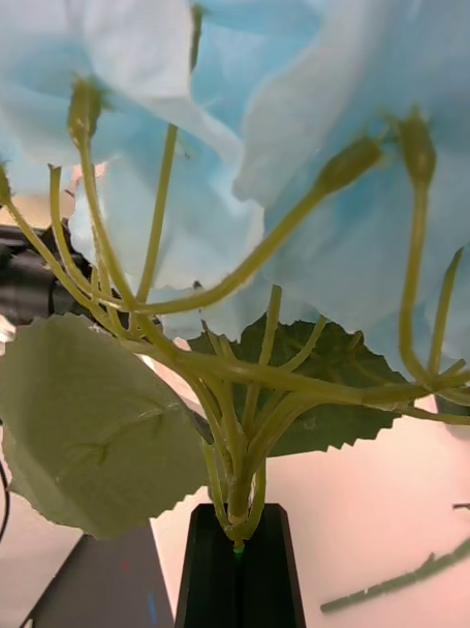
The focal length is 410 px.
distance camera the spot at pixel [449, 624]
Measure in centimeters. -> 28.1 centimetres
So how far away from us is the spot at pixel [119, 619] in this picture, in centimeters? -> 186.8 centimetres
Is the spot at pixel [390, 573] less than 60 centimetres away from where the picture was taken? -> Yep
I want the one farther from the camera, the spot at pixel [365, 494] or the spot at pixel [70, 555]. -> The spot at pixel [70, 555]
Depth of the spot at pixel [405, 623] from the viewer, in centimeters? -> 30.3 centimetres
